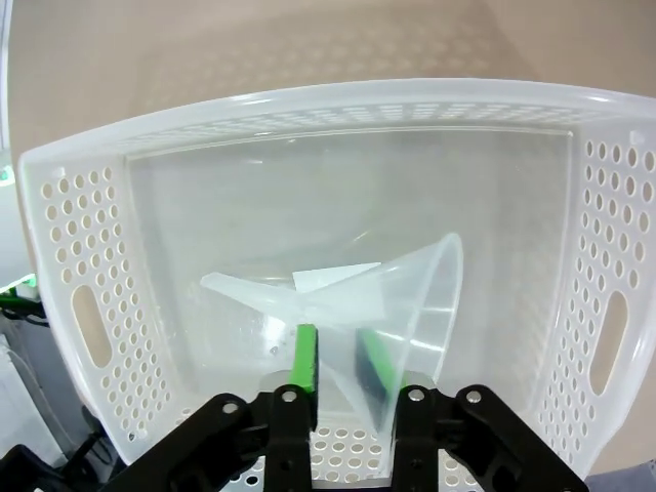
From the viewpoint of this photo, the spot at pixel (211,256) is 21.7cm away.
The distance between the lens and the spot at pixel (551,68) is 14.7cm.
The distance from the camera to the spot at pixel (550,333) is 19.3cm.
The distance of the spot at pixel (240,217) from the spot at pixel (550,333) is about 19.8cm.
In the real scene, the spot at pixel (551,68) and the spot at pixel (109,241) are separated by 26.8cm, point to point.
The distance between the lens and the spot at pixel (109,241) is 20.1cm.
